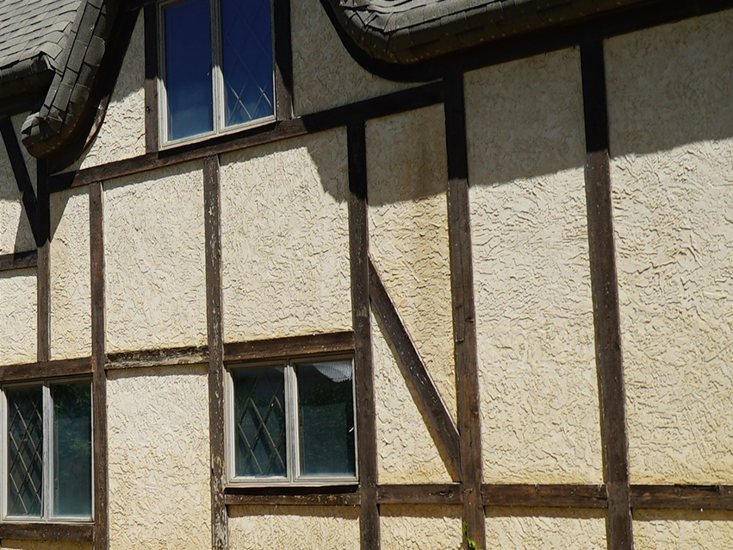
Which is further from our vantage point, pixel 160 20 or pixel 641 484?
pixel 160 20

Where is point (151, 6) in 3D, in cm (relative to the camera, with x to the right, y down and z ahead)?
(-198, -248, 1148)

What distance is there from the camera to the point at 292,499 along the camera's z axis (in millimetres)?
10316

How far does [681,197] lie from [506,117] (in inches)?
55.8

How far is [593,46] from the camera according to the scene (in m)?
9.33

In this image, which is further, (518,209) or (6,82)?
(6,82)

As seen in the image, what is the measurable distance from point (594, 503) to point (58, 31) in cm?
681

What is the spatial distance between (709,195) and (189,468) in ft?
15.8

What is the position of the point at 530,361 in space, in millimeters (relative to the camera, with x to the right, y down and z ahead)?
(1141, 623, 9407)

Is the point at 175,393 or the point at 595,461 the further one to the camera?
the point at 175,393

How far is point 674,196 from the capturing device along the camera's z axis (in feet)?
29.5

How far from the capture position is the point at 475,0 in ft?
30.8

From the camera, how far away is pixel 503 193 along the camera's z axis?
9584 mm

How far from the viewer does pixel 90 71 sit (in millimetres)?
11531

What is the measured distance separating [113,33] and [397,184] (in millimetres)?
3408

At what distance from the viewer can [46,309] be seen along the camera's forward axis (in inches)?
471

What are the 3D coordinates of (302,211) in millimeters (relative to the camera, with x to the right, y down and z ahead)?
(-536, -522, 10445)

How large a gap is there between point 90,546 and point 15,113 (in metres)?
4.37

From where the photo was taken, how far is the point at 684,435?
8847 mm

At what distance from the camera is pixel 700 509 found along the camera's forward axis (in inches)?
345

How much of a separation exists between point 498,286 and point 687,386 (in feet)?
4.93
